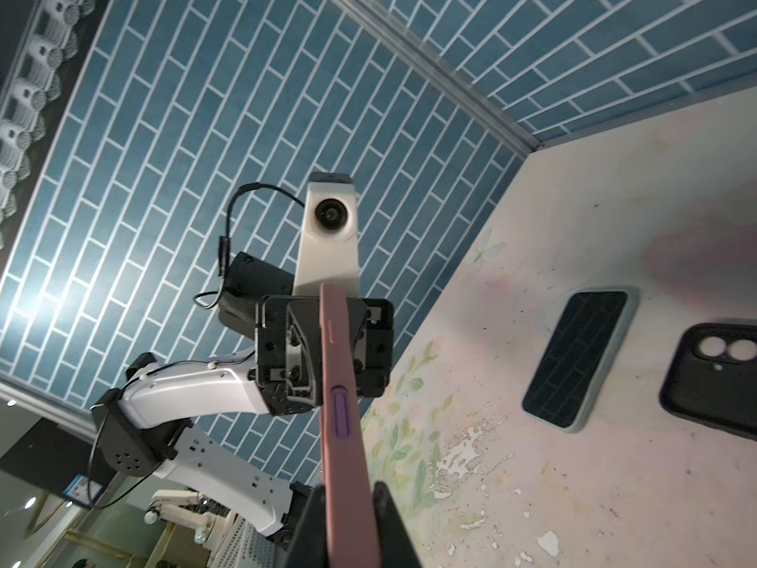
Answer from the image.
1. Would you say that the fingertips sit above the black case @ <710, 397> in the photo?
no
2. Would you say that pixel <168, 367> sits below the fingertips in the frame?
no
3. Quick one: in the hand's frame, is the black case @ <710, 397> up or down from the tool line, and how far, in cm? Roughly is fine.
8 down
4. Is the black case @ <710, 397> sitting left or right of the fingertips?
right
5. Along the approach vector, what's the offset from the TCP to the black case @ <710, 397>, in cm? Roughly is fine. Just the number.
13
